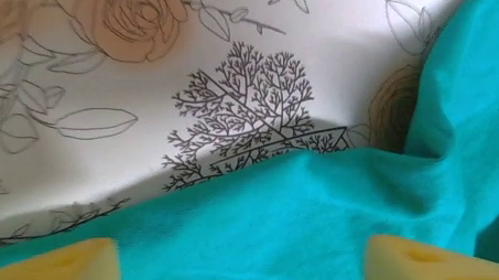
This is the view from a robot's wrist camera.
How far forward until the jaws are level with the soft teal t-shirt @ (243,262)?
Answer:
The soft teal t-shirt @ (243,262) is 2.4cm ahead.
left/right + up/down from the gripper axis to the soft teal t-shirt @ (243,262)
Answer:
It's 0.1cm right and 2.8cm down in the gripper's frame.
